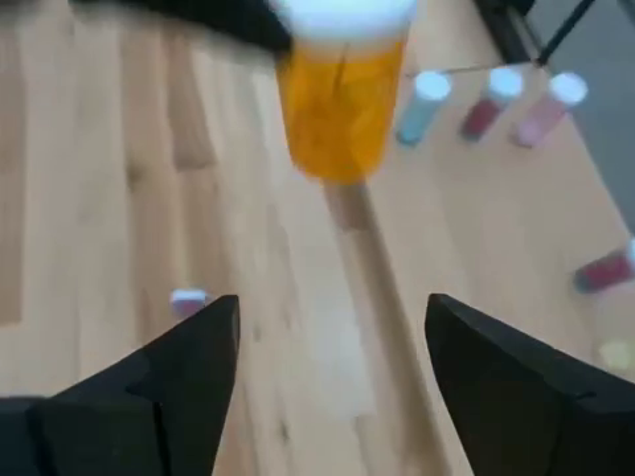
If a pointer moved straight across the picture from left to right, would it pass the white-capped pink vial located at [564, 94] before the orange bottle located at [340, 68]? no
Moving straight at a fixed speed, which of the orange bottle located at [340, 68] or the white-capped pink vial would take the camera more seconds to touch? the white-capped pink vial
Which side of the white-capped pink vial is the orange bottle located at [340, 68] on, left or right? left
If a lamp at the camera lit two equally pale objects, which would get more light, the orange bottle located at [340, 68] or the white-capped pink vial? the orange bottle
